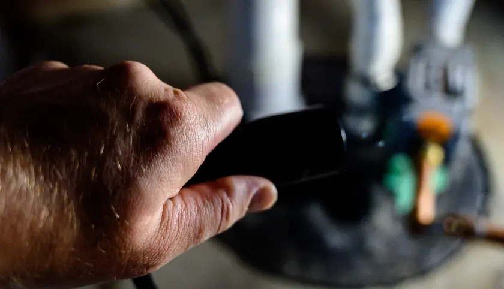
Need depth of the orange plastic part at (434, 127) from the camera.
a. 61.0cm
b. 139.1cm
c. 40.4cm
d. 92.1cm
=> a. 61.0cm
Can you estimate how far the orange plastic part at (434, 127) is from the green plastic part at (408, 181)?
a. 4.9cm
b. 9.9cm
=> a. 4.9cm
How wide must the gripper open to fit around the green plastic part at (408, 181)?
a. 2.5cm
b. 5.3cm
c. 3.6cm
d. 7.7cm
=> b. 5.3cm
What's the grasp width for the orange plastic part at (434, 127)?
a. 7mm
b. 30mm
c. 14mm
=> b. 30mm
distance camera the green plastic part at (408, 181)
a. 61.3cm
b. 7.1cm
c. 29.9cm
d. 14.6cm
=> a. 61.3cm
